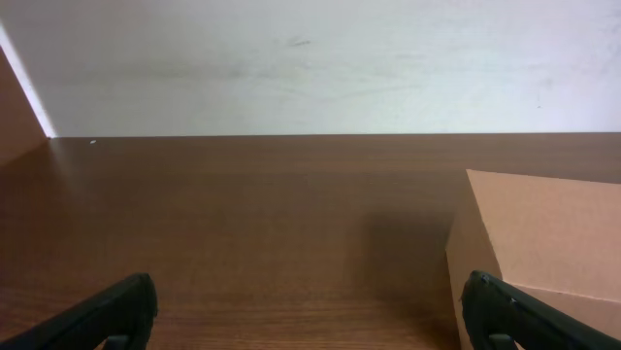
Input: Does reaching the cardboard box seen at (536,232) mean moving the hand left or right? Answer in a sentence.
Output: To bring the tool in line with the cardboard box, nudge it right.
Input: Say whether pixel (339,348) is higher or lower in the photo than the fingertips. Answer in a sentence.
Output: Pixel (339,348) is lower in the photo.
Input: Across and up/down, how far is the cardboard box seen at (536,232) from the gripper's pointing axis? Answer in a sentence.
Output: The alignment correction needed for the cardboard box seen at (536,232) in the gripper frame is 0.156 m right and 0.058 m down.
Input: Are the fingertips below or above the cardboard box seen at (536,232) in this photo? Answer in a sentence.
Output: In the photo, the fingertips are below the cardboard box seen at (536,232).
